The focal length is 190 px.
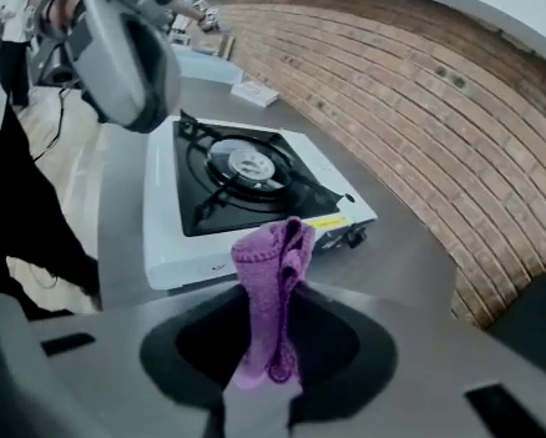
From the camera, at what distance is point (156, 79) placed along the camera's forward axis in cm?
9.3

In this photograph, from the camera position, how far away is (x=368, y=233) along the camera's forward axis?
0.41m

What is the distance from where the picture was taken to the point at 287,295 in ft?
0.32

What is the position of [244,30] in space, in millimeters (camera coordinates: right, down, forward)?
(-230, -1524, 1072)

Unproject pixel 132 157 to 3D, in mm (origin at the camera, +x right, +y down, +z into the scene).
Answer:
(-259, -104, 285)

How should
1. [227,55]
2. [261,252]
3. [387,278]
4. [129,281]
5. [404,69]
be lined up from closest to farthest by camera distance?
[261,252], [129,281], [387,278], [404,69], [227,55]

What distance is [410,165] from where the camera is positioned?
0.56 metres

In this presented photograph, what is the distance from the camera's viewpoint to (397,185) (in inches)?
24.25

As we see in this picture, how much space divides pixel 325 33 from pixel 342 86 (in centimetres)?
32.0

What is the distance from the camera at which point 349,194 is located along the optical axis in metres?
0.32

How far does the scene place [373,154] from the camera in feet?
2.15

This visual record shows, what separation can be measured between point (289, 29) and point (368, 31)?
1.754ft

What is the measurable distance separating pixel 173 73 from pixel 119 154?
26.6 cm

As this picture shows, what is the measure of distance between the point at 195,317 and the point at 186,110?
0.58m

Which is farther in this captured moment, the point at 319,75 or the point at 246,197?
the point at 319,75

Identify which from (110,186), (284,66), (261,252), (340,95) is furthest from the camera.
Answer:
(284,66)

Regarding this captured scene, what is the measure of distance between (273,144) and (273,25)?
1230 millimetres

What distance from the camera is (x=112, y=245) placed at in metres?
0.19

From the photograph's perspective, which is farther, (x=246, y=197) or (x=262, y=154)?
(x=262, y=154)

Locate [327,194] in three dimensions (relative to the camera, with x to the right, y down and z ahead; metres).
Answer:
(0.077, -0.034, 0.258)

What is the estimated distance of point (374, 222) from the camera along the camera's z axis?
45.2 cm

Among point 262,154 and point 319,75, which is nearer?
point 262,154

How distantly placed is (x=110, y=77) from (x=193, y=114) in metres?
0.49
